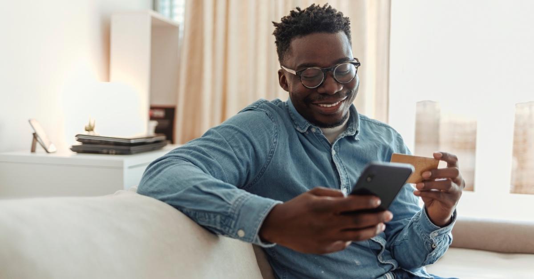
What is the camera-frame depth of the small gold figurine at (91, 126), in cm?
223.0
